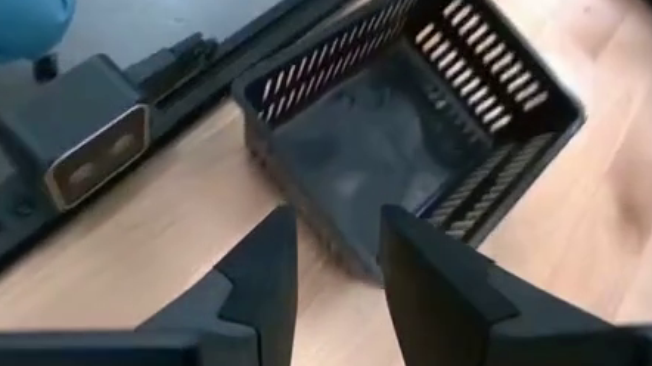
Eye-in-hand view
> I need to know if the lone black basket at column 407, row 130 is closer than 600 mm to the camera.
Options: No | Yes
Yes
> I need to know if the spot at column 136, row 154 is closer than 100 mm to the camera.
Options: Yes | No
No
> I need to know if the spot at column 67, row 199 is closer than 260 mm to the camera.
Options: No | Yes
Yes
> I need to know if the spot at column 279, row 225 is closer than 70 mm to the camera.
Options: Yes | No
No
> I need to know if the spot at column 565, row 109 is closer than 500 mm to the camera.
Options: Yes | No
Yes
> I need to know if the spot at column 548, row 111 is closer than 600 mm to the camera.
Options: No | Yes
Yes
